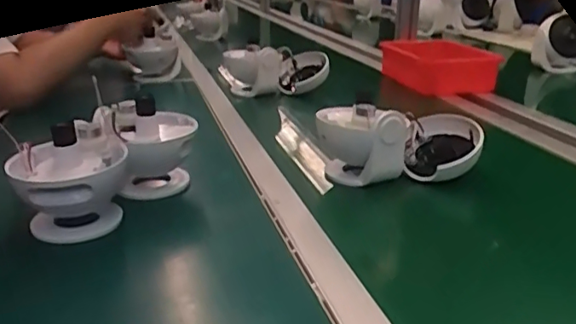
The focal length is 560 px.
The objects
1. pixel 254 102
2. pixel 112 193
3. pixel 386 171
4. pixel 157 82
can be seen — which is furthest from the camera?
pixel 157 82

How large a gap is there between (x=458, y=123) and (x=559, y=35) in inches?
29.17

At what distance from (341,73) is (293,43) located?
0.479 ft

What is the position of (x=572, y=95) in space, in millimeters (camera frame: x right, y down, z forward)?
(724, -168, 1434)

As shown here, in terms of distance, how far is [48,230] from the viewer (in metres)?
0.601

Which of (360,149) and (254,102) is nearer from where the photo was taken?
(360,149)

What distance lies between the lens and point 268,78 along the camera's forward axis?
1084 mm

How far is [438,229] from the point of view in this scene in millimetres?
788

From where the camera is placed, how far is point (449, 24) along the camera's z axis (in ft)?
6.157

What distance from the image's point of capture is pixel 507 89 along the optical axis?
188.0 centimetres

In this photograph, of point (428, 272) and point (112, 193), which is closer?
point (112, 193)

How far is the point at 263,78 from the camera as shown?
1073 millimetres

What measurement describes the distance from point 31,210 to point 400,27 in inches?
34.95

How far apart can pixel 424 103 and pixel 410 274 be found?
0.409m

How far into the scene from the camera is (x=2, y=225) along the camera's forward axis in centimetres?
60.7

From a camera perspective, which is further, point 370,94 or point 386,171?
point 370,94

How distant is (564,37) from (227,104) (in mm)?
910

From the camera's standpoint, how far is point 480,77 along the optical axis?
3.695ft

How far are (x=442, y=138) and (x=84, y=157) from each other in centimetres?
46.4

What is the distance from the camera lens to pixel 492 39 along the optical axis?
6.167 ft

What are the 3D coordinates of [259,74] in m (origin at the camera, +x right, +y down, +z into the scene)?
(-0.054, -0.166, 1.070)

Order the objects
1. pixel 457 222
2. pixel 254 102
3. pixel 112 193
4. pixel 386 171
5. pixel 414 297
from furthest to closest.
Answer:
pixel 254 102
pixel 414 297
pixel 457 222
pixel 386 171
pixel 112 193

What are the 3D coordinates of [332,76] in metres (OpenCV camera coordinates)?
(0.094, -0.180, 1.185)
